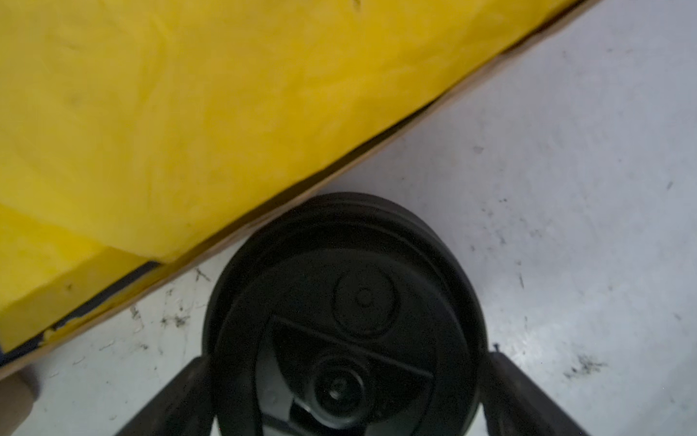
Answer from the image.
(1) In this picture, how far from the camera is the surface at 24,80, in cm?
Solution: about 8.5 cm
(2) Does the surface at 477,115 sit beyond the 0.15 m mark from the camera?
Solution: no
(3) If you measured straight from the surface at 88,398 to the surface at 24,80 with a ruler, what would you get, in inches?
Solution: about 5.2 in
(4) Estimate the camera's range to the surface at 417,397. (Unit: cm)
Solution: about 9.4 cm
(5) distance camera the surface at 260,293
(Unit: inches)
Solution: about 3.6 in
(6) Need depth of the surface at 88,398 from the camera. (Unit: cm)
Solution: about 15.2 cm
